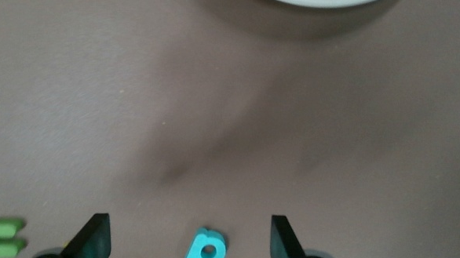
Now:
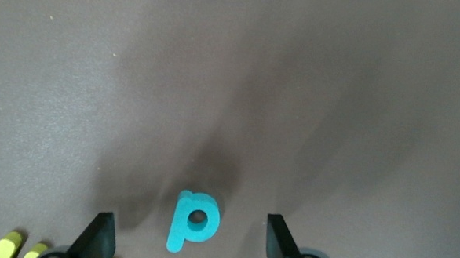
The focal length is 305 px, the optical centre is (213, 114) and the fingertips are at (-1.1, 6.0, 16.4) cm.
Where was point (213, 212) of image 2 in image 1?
[221, 247]
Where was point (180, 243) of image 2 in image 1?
out of view
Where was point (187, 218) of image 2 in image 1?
[200, 249]
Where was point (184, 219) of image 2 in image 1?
[199, 249]
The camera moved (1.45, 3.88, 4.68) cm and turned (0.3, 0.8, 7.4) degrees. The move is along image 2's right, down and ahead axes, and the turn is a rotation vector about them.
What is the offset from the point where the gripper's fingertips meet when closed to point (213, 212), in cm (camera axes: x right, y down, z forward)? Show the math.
Match in image 1: (221, 247)
Lens distortion: small
Without the rotation = (221, 247) rotated by (-0.3, -0.8, -7.4) degrees = (234, 247)
Parallax in y = 247 - 212 = 35 px
Pixels from centre = 247 - 114 = 133 px
Depth = (focal length * move down - pixels from centre * move ahead) / parallax = (305 * 3.88 - 133 * 4.68) / 35 = (1183.4 - 622.44) / 35 = 560.96 / 35 = 16.0 cm
Right of the camera = (x - centre x) * depth / focal length = (213 - 213) * 16.0 / 305 = 0.0 cm
Down from the camera = (y - centre y) * depth / focal length = (212 - 114) * 16.0 / 305 = 5.1 cm
From the fingertips = (right, down, depth) - fingertips = (0.0, 5.1, 16.0) - (-1.1, 6.0, 16.4) = (1.1, -0.9, -0.4) cm
Between the fingers? yes
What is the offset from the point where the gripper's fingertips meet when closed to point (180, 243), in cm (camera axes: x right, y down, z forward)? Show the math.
Match in image 1: out of view, so can't triangulate
Depth by eye ~ 15.8 cm
Right of the camera = (x - centre x) * depth / focal length = (180 - 213) * 15.8 / 305 = -1.7 cm
Down from the camera = (y - centre y) * depth / focal length = (243 - 114) * 15.8 / 305 = 6.7 cm
From the fingertips = (right, down, depth) - fingertips = (-1.7, 6.7, 15.8) - (-1.1, 6.0, 16.4) = (-0.6, 0.7, -0.6) cm
Between the fingers? yes
